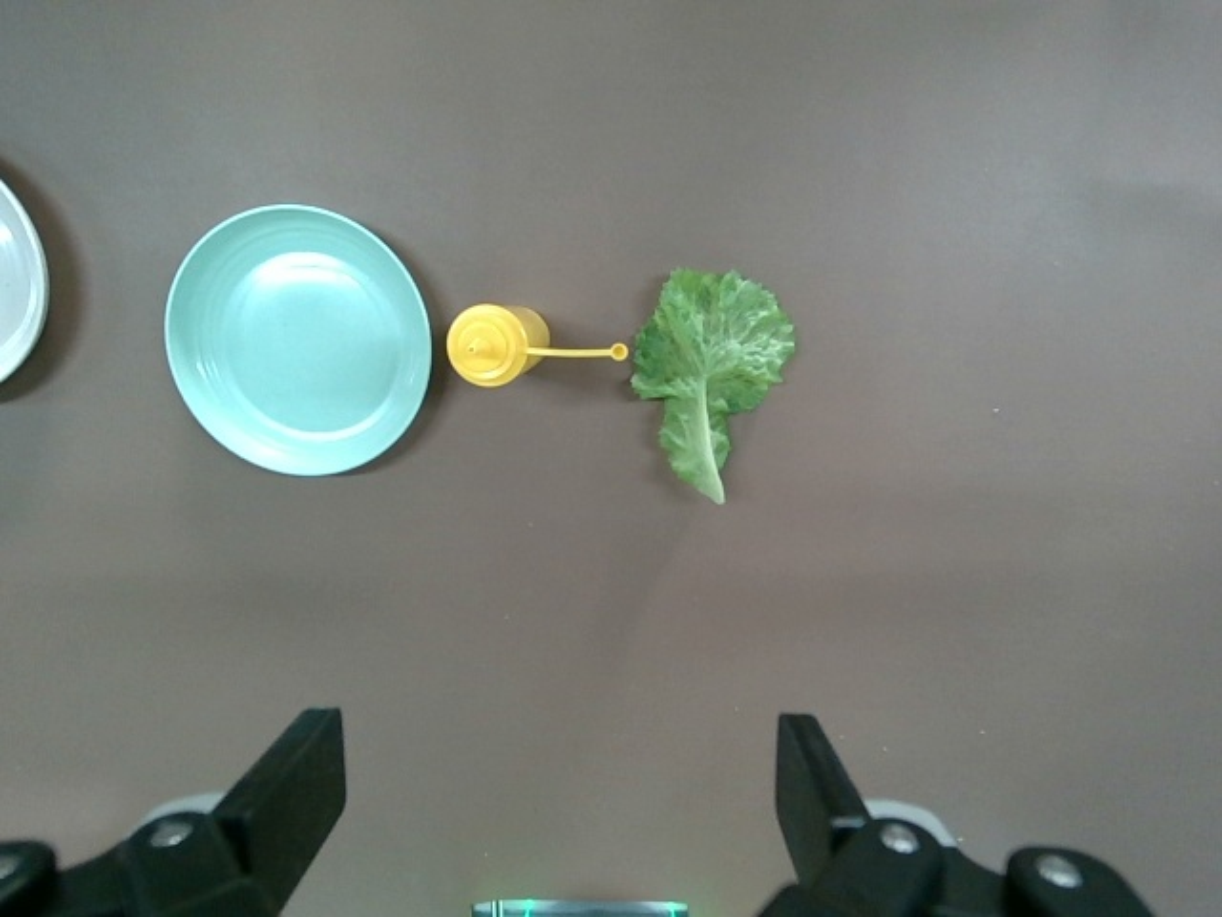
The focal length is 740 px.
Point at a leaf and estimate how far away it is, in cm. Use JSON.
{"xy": [715, 344], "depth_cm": 55.2}
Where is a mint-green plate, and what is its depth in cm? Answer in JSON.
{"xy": [298, 344], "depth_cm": 56.4}
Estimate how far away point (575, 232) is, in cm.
55.4
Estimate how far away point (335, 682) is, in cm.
62.8
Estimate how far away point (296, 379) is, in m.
0.569
